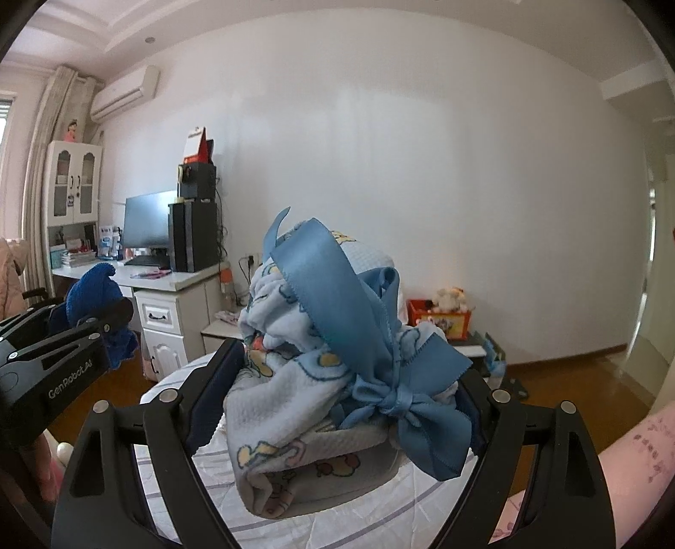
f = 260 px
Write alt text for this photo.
A gripper holds a patterned cloth bundle tied with a blue ribbon above a bed in a white-walled room.
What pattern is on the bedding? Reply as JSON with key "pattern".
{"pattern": "stripes"}
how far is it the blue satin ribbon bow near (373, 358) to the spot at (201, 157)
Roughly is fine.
162 centimeters.
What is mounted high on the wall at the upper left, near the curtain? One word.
Air-conditioner
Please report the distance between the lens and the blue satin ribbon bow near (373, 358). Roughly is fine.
7 centimeters.
